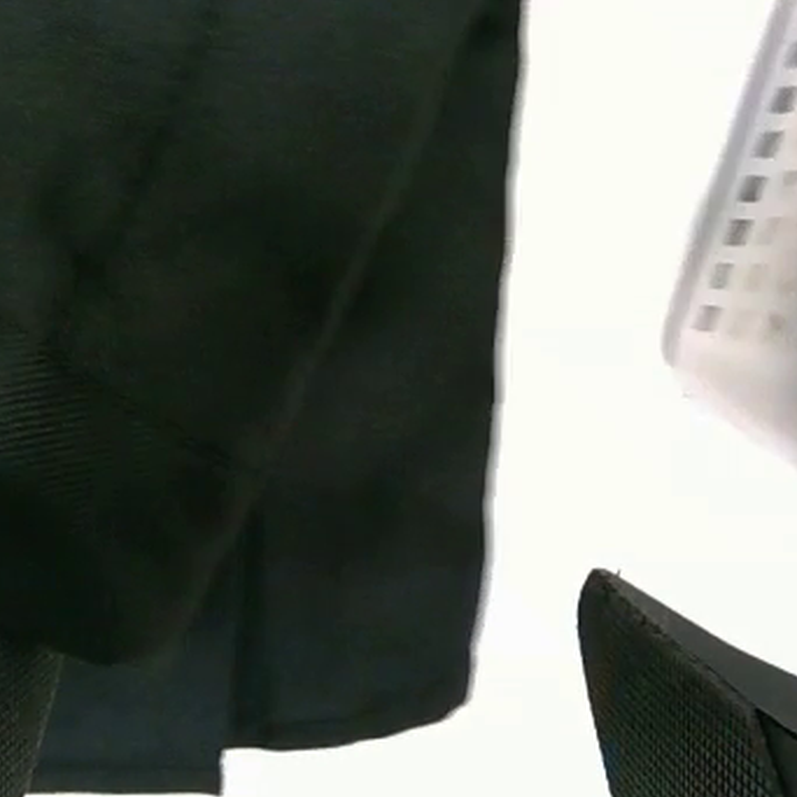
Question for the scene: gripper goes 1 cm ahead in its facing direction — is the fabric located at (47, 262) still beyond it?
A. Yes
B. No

A

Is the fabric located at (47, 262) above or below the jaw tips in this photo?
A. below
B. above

B

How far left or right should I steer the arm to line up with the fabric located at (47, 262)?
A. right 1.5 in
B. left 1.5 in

B

